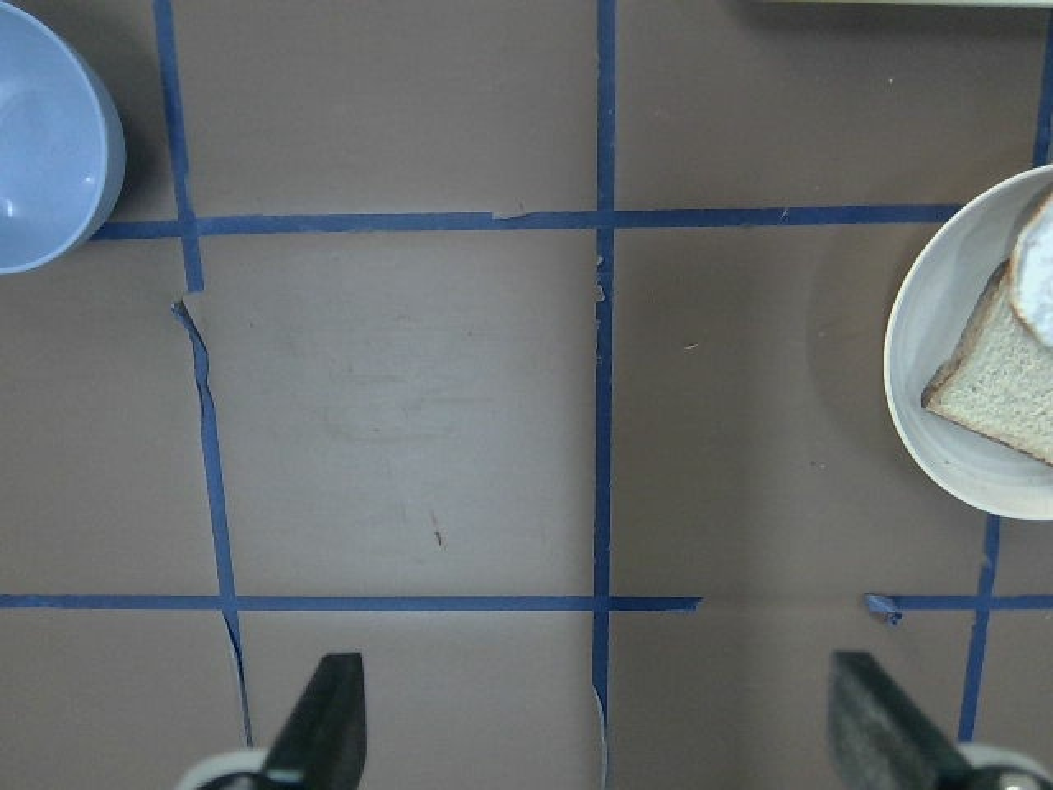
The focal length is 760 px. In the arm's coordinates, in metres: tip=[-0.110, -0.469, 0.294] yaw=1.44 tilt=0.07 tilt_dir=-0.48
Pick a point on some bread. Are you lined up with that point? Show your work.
Bread: at (992, 387)
Going straight down, the gripper lands at: (567, 401)
Offset right in the picture ≈ 0.240 m
Offset up in the picture ≈ 0.010 m
Picture right, in the arm's axes = (cos(yaw), sin(yaw)) = (cos(1.44), sin(1.44)) = (0.130, 0.991)
Picture up, in the arm's axes = (-sin(yaw), cos(yaw)) = (-0.991, 0.130)
Move = offset right * picture right + offset up * picture up = 0.240 * (0.130, 0.991) + 0.010 * (-0.991, 0.130) = (0.021, 0.239) m
Goal = tip + move = (-0.110, -0.469) + (0.021, 0.239) = (-0.089, -0.230) m
Length of the move = sqrt(0.021^2 + 0.239^2) = 0.240 m
Lined up (within 0.02 m)? 0.240 >= 0.02, so no
